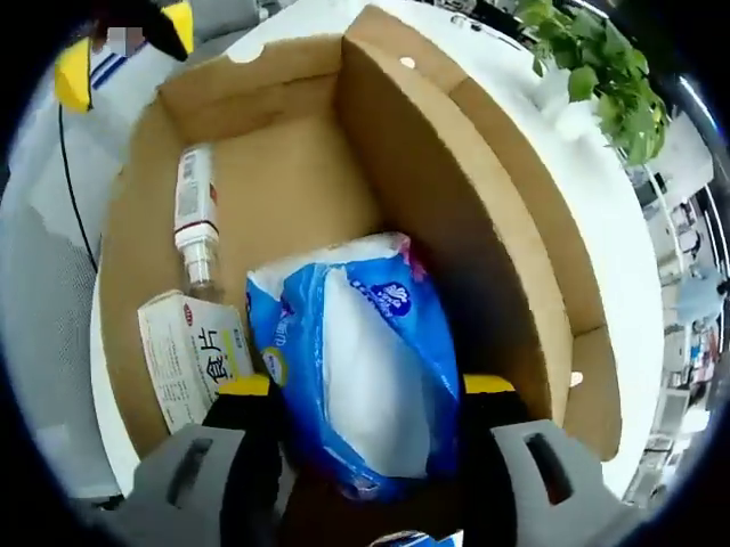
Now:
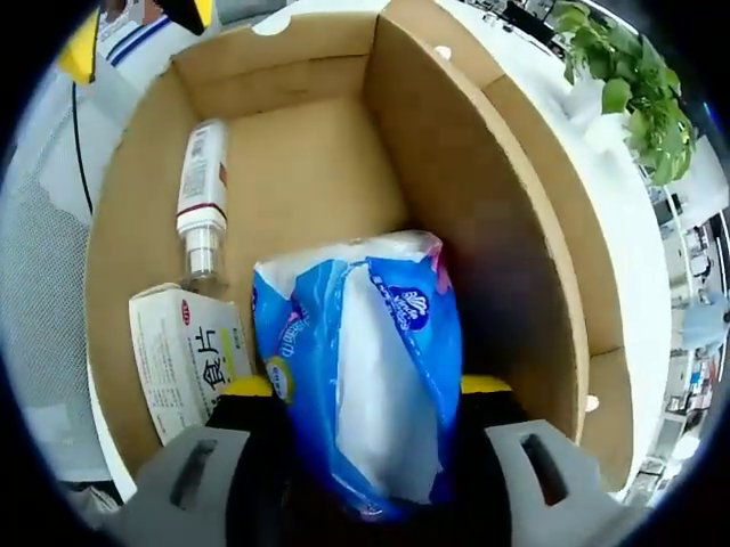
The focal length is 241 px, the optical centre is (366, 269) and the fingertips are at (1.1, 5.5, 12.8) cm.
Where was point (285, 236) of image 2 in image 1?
[273, 244]
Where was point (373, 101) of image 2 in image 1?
[344, 118]
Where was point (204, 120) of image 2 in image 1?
[192, 144]
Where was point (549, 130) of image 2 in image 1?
[515, 127]
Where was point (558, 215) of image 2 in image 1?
[529, 208]
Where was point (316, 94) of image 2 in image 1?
[291, 113]
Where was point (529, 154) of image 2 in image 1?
[499, 153]
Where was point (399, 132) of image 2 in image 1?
[369, 145]
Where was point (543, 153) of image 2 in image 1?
[512, 150]
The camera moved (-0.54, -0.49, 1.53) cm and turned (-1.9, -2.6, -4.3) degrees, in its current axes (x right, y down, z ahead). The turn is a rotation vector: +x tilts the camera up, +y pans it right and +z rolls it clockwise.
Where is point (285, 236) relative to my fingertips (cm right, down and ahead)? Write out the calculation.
In image 1: (273, 244)
Lens distortion: small
Without the rotation = (273, 244) rotated by (1.9, 2.6, 4.3) degrees = (287, 230)
Parallax in y = 230 - 236 = -6 px, too small to triangulate
Depth by eye ~ 13.9 cm
Right of the camera ~ -4.9 cm
Down from the camera ~ -2.0 cm
From the fingertips = (right, down, depth) - fingertips = (-4.9, -2.0, 13.9) - (1.1, 5.5, 12.8) = (-6.0, -7.5, 1.1) cm
Would closing now pinch that exact spot? no
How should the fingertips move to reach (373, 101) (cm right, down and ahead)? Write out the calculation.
In image 1: (344, 118)
Lens distortion: too large to triangulate
Depth by eye ~ 15.7 cm
Right of the camera ~ 0.6 cm
Down from the camera ~ -13.3 cm
From the fingertips = (right, down, depth) - fingertips = (0.6, -13.3, 15.7) - (1.1, 5.5, 12.8) = (-0.5, -18.8, 2.9) cm
Would closing now pinch that exact spot? no
